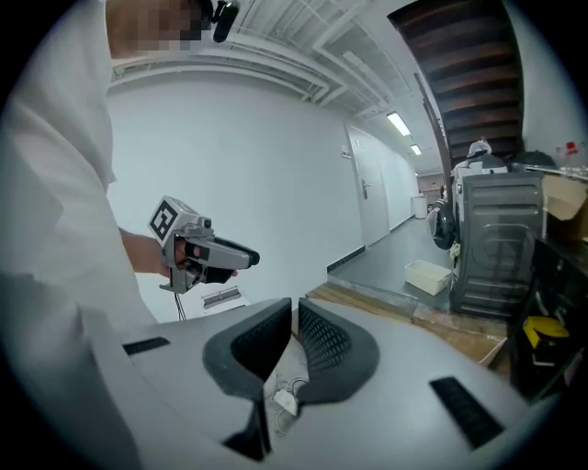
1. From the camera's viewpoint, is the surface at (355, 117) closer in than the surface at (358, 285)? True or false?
false
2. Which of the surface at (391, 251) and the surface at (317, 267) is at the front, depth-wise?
the surface at (317, 267)
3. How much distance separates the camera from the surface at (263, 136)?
3.8 ft
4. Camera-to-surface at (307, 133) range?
4.7 ft
